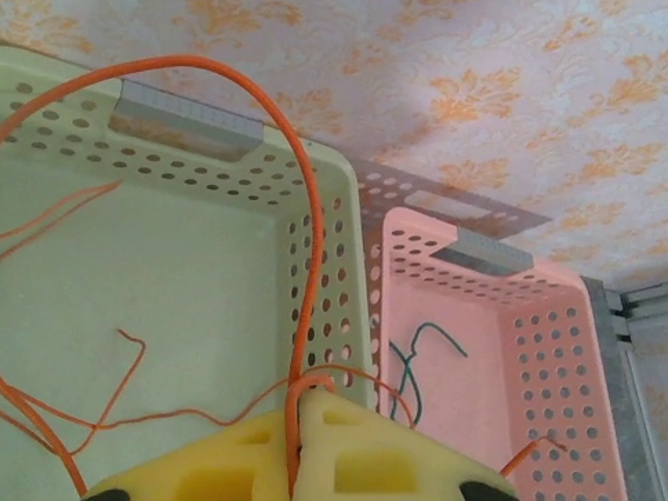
Input: Please identify which of the spot at pixel (32, 173) and the spot at pixel (349, 37) is nearest the camera. Reply in plain English.
Output: Should be the spot at pixel (349, 37).
Input: How far is the pale green basket at (62, 109) from me, looking through this camera? Report lengths in mm. Reply in plain English.
Output: The pale green basket at (62, 109) sits about 252 mm away.
Input: farther from camera: the spot at pixel (80, 40) than the spot at pixel (665, 202)?
Output: Nope
Input: How far into the scene is the spot at pixel (233, 182), counting from the camera? Report lengths in mm. Reply in plain English.
Output: About 331 mm.
Input: Which is nearer in depth, the spot at pixel (31, 227) or the spot at pixel (300, 214)? Reply in plain English.
Output: The spot at pixel (31, 227) is closest.
